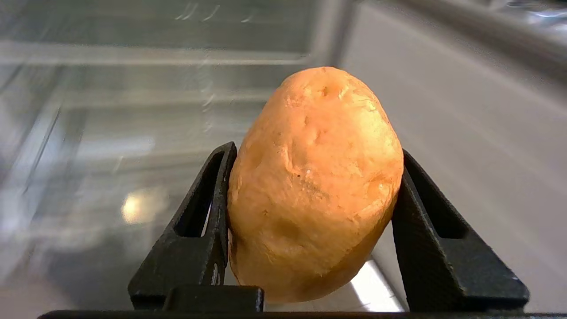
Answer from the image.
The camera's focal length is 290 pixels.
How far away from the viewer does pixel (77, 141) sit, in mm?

about 483 millimeters

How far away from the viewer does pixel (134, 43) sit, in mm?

about 437 millimeters

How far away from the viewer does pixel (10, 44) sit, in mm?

about 380 millimeters

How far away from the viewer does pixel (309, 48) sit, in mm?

about 522 millimeters

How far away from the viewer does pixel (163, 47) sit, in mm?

about 457 millimeters

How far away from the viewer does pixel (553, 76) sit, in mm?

about 206 millimeters

